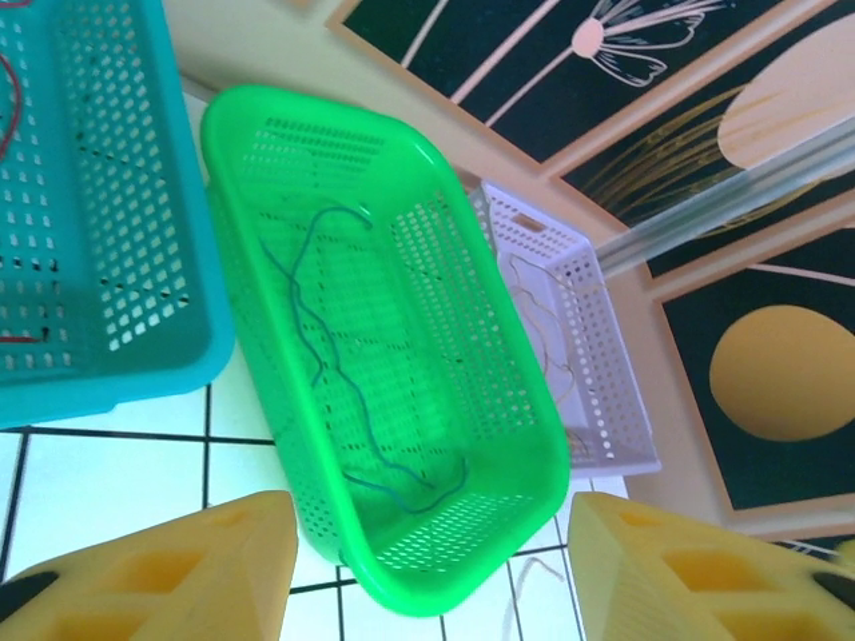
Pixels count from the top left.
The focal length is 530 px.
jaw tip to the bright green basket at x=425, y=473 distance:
39.3 centimeters
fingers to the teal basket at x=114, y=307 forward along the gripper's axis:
21.6 centimeters
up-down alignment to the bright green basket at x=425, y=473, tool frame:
25.9 centimeters down
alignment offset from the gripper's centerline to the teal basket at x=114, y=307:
18.9 centimeters to the left, then 5.9 centimeters down
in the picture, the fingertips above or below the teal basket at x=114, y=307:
below
